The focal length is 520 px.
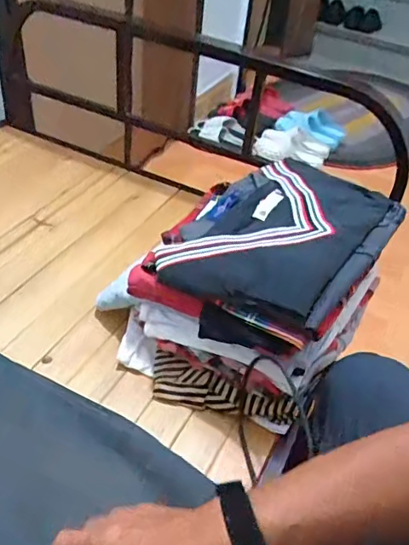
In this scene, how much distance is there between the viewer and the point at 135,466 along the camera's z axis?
53.2 cm

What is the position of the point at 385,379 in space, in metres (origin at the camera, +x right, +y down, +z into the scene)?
(0.204, 0.120, 0.577)

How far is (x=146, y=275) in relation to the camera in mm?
613

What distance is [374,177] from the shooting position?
6.919 feet

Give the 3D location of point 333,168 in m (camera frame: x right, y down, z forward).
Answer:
(0.528, -0.424, 2.140)

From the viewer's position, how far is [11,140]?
3.398 ft

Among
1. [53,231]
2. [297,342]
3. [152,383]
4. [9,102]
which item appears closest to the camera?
[297,342]

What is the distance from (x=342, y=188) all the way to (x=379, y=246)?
12.8cm

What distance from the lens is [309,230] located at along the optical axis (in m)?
0.63

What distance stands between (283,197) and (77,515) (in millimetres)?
449

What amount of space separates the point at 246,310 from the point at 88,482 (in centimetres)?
24.0

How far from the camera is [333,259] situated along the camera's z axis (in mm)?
589

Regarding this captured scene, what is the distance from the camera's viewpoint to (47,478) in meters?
0.52

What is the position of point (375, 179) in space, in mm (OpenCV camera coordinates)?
(694, -376, 2120)

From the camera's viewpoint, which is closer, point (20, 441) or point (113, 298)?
point (20, 441)

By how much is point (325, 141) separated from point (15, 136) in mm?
1510

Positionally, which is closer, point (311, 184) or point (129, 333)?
point (129, 333)

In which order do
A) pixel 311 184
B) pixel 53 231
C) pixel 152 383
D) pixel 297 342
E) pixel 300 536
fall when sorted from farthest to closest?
pixel 53 231 > pixel 311 184 > pixel 152 383 > pixel 297 342 > pixel 300 536

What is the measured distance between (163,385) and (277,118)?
1950 mm

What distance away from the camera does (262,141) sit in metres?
2.15

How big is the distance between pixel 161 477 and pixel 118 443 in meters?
0.06

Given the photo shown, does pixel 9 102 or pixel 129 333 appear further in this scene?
pixel 9 102

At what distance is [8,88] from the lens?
1065 mm
